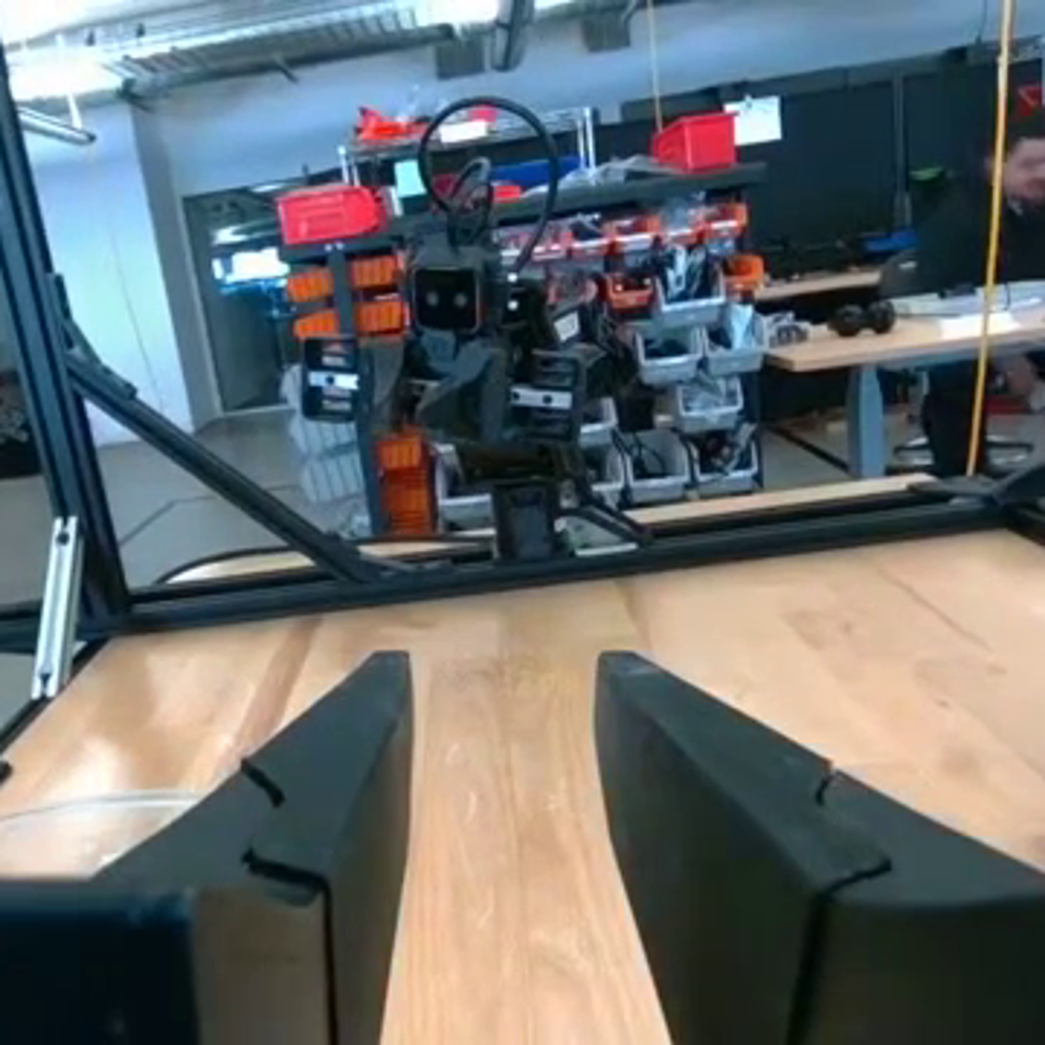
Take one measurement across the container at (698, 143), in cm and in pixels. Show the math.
Actual span ≈ 20.7 cm
Edge pixels: (654, 142), (735, 142)
Apparent span = 735 - 654 = 81 px
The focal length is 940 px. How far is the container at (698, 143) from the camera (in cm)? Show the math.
Distance = focal length * actual span / apparent span = 940 * 20.7 / 81 = 240.2 cm
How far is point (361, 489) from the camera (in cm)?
321.2
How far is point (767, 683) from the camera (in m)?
0.53
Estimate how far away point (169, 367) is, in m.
5.31
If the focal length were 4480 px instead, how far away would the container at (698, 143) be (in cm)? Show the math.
Distance = focal length * actual span / apparent span = 4480 * 20.7 / 81 = 1144.9 cm
